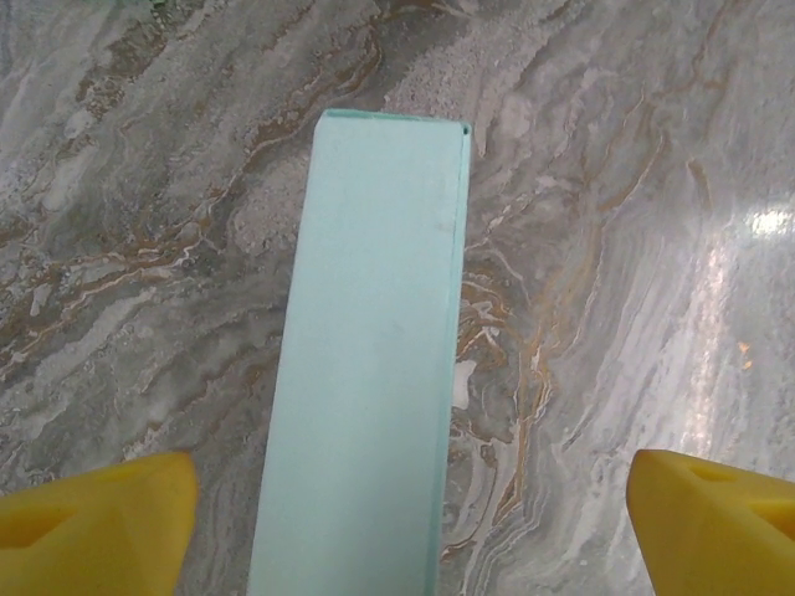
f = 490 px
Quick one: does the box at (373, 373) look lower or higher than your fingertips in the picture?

higher

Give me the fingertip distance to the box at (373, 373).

~3.0 cm

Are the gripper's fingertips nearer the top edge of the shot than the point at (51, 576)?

yes

